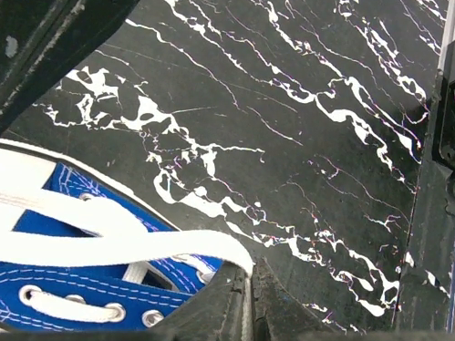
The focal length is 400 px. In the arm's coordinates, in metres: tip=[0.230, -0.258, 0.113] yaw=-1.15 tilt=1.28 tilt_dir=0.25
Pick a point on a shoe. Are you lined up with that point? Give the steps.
Shoe: pixel (25, 234)
Where the gripper would land if lowered straight down: (164, 300)
Gap right in the image ≈ -0.075 m
Gap up in the image ≈ 0.014 m
Image right, in the arm's axes = (cos(yaw), sin(yaw)) = (cos(-1.15), sin(-1.15)) = (0.408, -0.913)
Image up, in the arm's axes = (-sin(yaw), cos(yaw)) = (0.913, 0.408)
Move = gap right · image right + gap up · image up = -0.075 · (0.408, -0.913) + 0.014 · (0.913, 0.408) = (-0.018, 0.074) m
Goal = tip + move = (0.230, -0.258) + (-0.018, 0.074) = (0.212, -0.184) m
Distance to move = √((-0.018)² + 0.074²) = 0.076 m
Lined up (within 0.02 m)? 0.076 ≥ 0.02, so no
